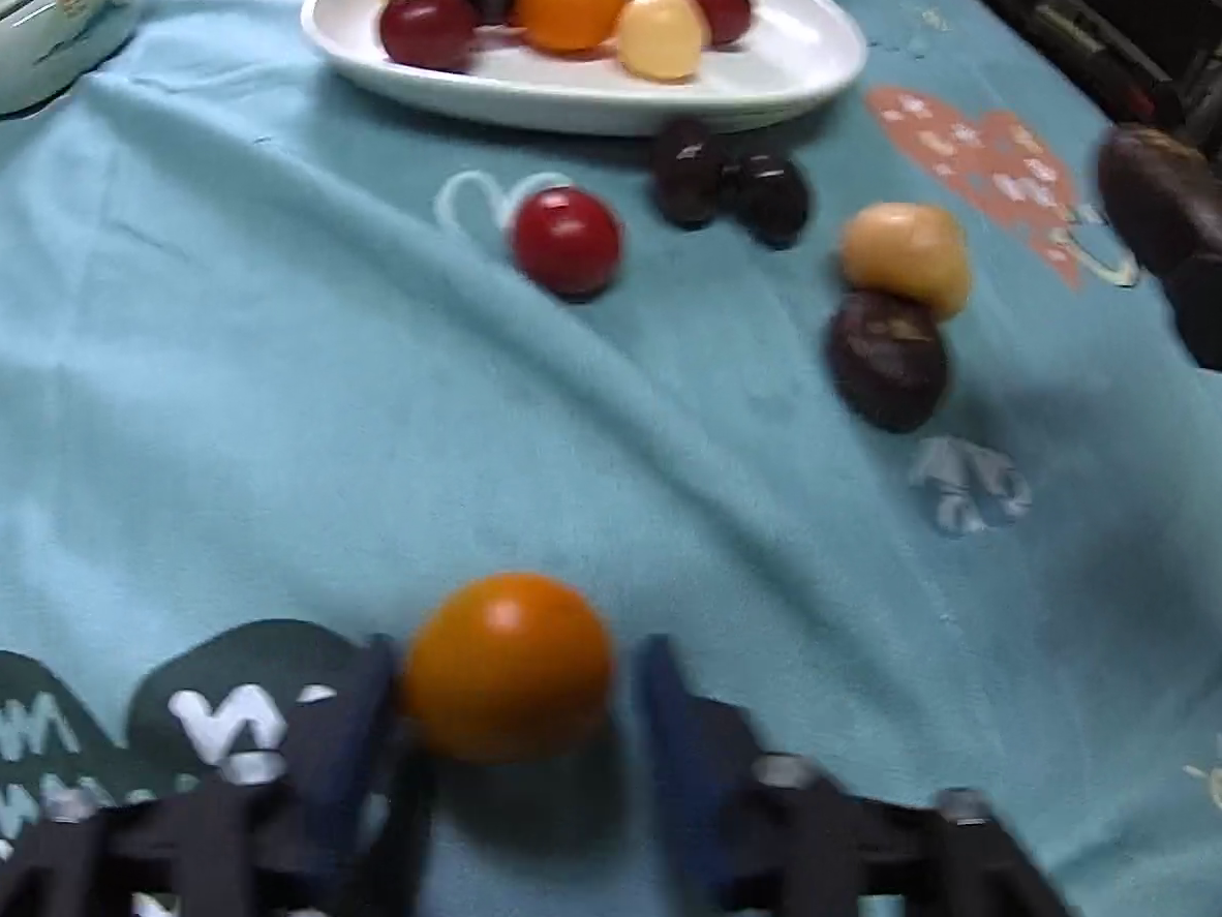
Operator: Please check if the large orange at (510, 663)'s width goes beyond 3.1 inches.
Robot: no
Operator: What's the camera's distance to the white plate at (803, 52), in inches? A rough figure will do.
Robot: about 9 inches
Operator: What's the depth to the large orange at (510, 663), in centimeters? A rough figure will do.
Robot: about 10 centimeters
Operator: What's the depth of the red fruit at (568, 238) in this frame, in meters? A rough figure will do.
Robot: about 0.16 meters
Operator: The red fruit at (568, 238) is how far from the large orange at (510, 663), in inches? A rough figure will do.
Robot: about 4 inches
